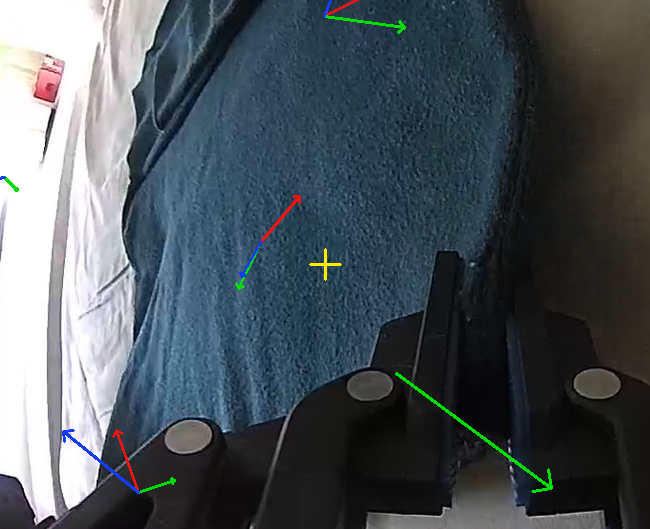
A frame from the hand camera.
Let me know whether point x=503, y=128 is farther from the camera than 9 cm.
Yep
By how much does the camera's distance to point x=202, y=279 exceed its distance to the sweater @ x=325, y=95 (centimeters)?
11.5
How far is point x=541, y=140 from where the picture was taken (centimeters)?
18.6
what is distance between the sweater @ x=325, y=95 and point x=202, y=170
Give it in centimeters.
18.4
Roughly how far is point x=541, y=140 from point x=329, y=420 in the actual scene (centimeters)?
14.1
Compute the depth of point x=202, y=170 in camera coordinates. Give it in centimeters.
44.9
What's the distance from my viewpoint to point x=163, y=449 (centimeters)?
8.1
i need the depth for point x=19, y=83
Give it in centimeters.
258.8
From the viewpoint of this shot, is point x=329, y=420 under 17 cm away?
Yep
